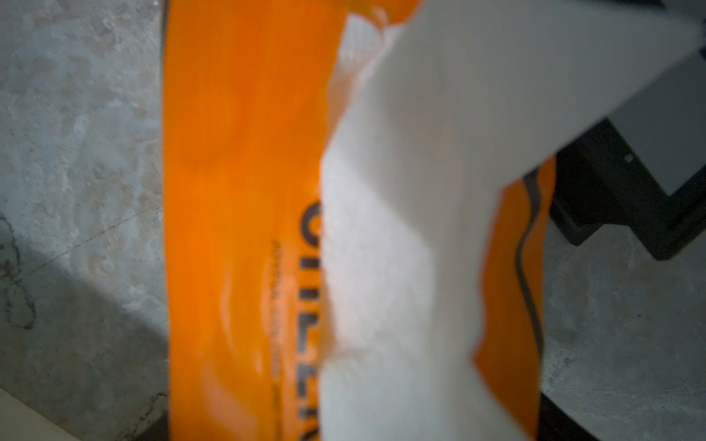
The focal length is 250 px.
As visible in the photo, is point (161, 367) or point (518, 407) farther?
point (161, 367)

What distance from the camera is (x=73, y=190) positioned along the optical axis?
0.124 m

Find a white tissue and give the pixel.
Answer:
(401, 229)

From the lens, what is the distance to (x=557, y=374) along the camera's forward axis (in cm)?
12.7

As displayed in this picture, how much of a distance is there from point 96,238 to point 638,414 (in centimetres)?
29.2

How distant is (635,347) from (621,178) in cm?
9.9

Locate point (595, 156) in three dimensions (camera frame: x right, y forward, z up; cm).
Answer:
(8.1, 8.5, 2.0)

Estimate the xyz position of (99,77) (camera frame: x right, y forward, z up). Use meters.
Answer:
(-0.128, 0.121, 0.064)

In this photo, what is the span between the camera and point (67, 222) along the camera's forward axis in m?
0.125

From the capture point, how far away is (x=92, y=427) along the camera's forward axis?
130mm

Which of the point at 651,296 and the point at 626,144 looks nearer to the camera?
the point at 626,144

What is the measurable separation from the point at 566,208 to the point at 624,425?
0.374 ft

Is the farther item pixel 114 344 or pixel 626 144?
pixel 114 344

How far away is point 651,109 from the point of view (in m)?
0.083

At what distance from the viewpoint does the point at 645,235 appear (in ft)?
0.291

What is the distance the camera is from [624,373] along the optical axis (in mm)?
127

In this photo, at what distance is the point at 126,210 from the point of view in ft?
0.409

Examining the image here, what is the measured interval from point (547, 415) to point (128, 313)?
17.8 centimetres
